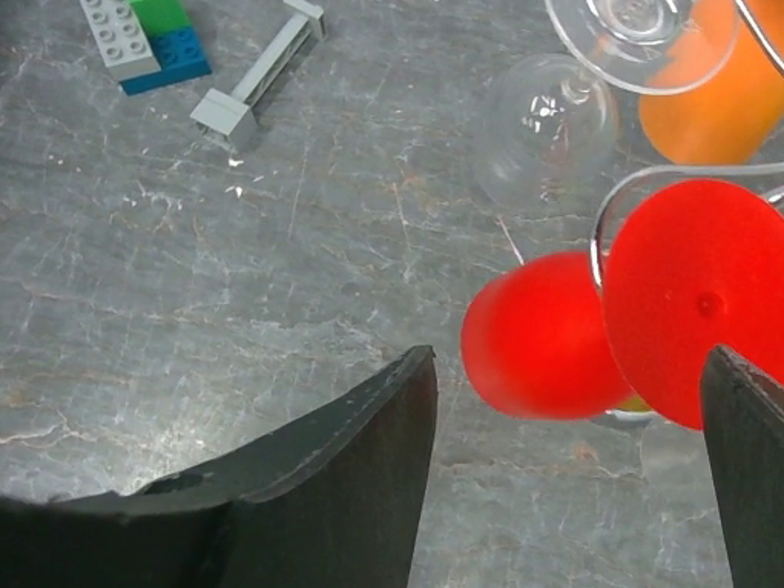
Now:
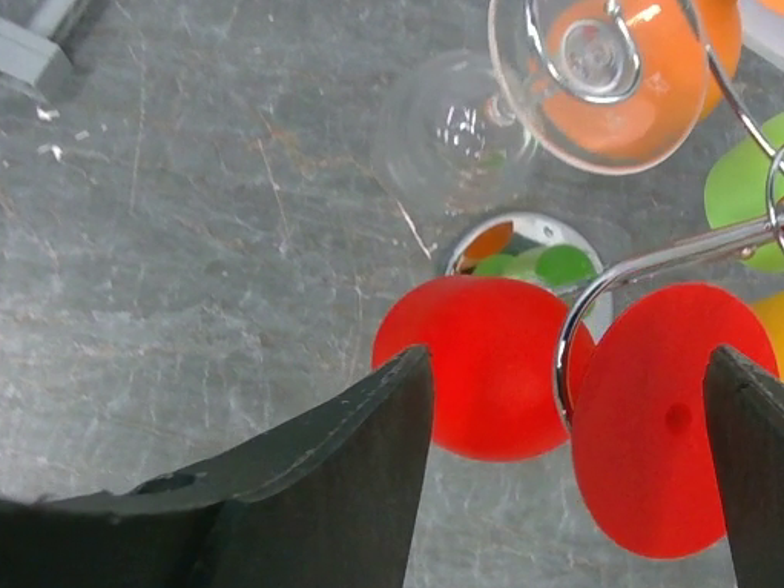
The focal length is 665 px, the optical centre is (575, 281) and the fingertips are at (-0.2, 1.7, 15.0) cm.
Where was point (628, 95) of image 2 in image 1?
[671, 37]
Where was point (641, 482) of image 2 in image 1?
[673, 358]
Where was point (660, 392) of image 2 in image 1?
[693, 280]
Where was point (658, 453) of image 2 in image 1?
[691, 334]
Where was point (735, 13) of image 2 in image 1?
out of view
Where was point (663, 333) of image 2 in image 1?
[695, 226]
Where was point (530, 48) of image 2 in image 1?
[586, 14]
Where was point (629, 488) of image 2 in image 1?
[663, 370]
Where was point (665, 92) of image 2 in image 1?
[699, 32]
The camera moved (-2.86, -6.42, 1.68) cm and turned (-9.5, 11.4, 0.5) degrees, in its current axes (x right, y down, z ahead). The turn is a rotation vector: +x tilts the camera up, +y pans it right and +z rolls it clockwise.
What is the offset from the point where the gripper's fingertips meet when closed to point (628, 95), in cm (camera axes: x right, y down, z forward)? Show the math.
In image 1: (671, 37)
Lens distortion: small
Corrected for the turn = (671, 37) rotated by (9.5, -11.4, -0.5) degrees = (537, -95)
Shift in y = -95 - 95 = -190 px
Pixels from centre = -95 - 281 = -376 px
Depth = (focal length × move down - pixels from centre × move ahead) / shift = (665 × (-6.42) - (-376) × 1.68) / (-190) = (-4269.3 - (-631.68)) / (-190) = -3637.62 / (-190) = 19.1 cm
Right of the camera = (x - centre x) × depth / focal length = (628 - 575) × 19.1 / 665 = 1.5 cm
Down from the camera = (y - centre y) × depth / focal length = (95 - 281) × 19.1 / 665 = -5.3 cm
Offset = (right, down, depth) - fingertips = (1.5, -5.3, 19.1) - (-0.2, 1.7, 15.0) = (1.7, -7.0, 4.1) cm
If I closed now, would that point be between the fingertips? no
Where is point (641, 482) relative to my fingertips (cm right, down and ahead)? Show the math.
In image 1: (673, 358)
Lens distortion: small
Corrected for the turn = (673, 358) rotated by (9.5, -11.4, -0.5) degrees = (540, 247)
Shift in y = 247 - 482 = -235 px
Pixels from centre = 247 - 281 = -34 px
Depth = (focal length × move down - pixels from centre × move ahead) / shift = (665 × (-6.42) - (-34) × 1.68) / (-235) = (-4269.3 - (-57.12)) / (-235) = -4212.18 / (-235) = 17.9 cm
Right of the camera = (x - centre x) × depth / focal length = (641 - 575) × 17.9 / 665 = 1.8 cm
Down from the camera = (y - centre y) × depth / focal length = (482 - 281) × 17.9 / 665 = 5.4 cm
Offset = (right, down, depth) - fingertips = (1.8, 5.4, 17.9) - (-0.2, 1.7, 15.0) = (2.0, 3.7, 2.9) cm
If I closed now, would that point be between the fingertips? no
